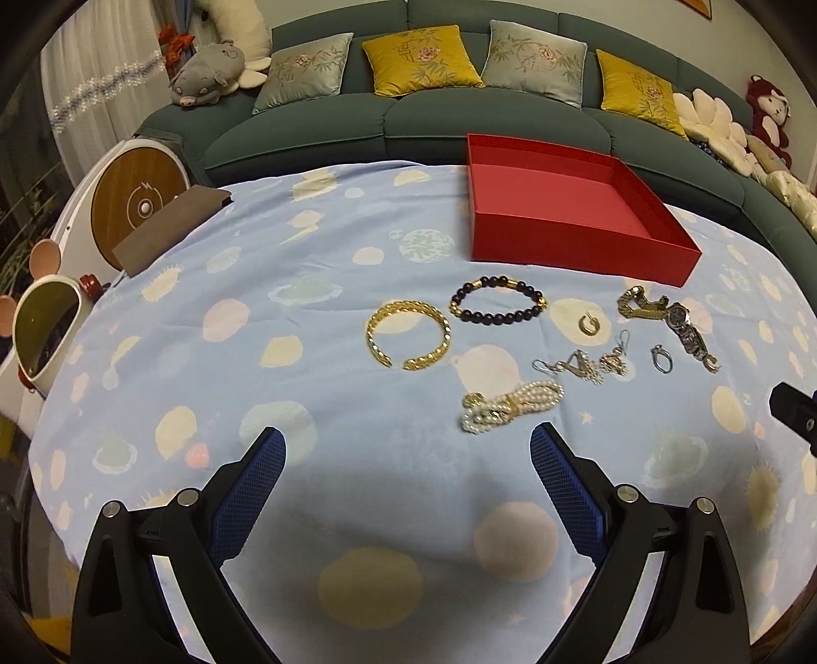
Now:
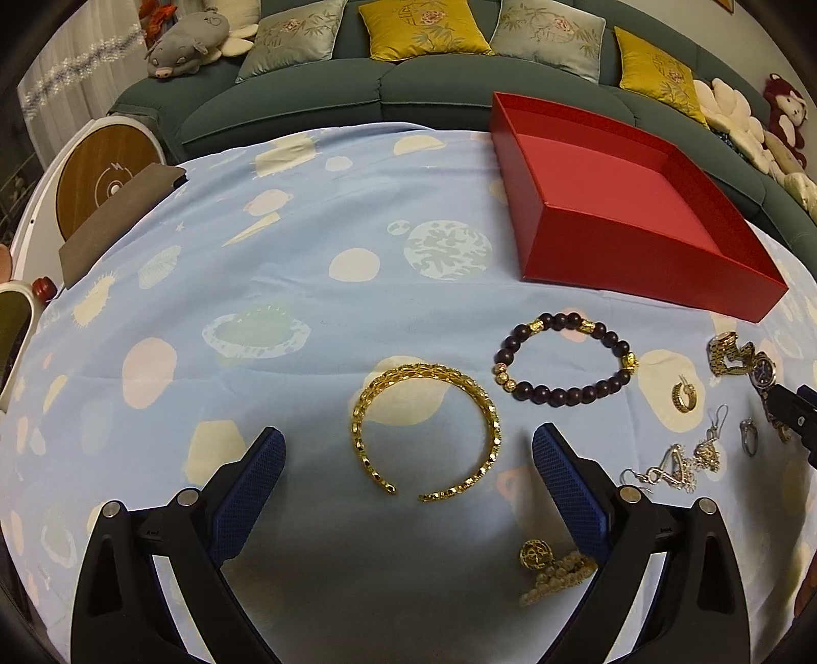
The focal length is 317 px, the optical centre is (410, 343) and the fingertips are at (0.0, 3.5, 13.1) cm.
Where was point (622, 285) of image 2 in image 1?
[545, 260]
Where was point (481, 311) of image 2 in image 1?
[444, 275]
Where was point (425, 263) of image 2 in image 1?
[412, 254]
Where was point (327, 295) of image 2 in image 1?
[352, 271]
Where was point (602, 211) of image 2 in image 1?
[528, 213]
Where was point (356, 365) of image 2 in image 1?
[371, 304]
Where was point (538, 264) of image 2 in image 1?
[480, 250]
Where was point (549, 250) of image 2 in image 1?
[486, 241]
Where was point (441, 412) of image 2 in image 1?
[417, 326]
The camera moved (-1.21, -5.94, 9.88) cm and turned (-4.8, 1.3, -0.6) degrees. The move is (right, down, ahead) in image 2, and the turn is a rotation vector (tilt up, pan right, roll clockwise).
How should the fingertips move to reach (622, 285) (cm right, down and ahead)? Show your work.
Same point in image 1: (545, 260)
Lens distortion: too large to triangulate
Depth ≈ 14.8 cm
Right of the camera ≈ 12.0 cm
Down from the camera ≈ -3.3 cm
Offset = (right, down, depth) - fingertips = (12.0, -3.3, 14.8) - (0.0, 3.5, 13.1) = (12.0, -6.8, 1.7) cm
Between the fingers? no
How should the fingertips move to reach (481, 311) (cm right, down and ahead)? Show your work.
Same point in image 1: (444, 275)
Lens distortion: small
Without the rotation = (444, 275) rotated by (4.8, -1.3, 0.6) degrees = (438, 247)
Parallax in y = 247 - 311 = -64 px
Pixels from centre = 247 - 343 = -96 px
Depth = (focal length * move down - pixels from centre * move ahead) / parallax = (317 * (-5.94) - (-96) * 9.88) / (-64) = (-1882.98 - (-948.48)) / (-64) = -934.5 / (-64) = 14.6 cm
Right of the camera = (x - centre x) * depth / focal length = (481 - 410) * 14.6 / 317 = 3.3 cm
Down from the camera = (y - centre y) * depth / focal length = (311 - 343) * 14.6 / 317 = -1.5 cm
Offset = (right, down, depth) - fingertips = (3.3, -1.5, 14.6) - (0.0, 3.5, 13.1) = (3.3, -5.0, 1.5) cm
Between the fingers? no
